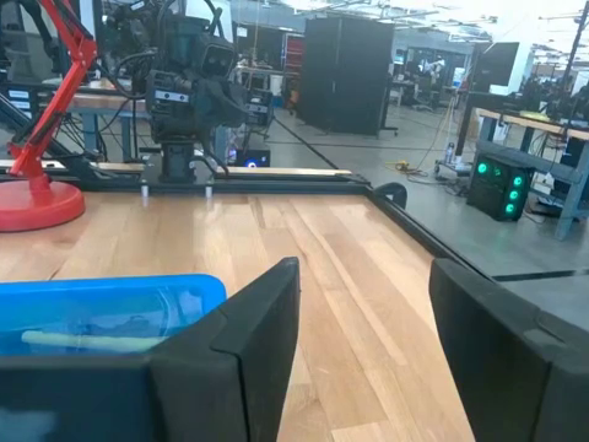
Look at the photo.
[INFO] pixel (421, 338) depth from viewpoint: 38.6 centimetres
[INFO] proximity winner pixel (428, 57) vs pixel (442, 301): pixel (442, 301)
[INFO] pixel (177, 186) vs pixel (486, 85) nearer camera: pixel (177, 186)
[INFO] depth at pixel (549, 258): 242.7 centimetres
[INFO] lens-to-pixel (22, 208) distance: 54.6 centimetres
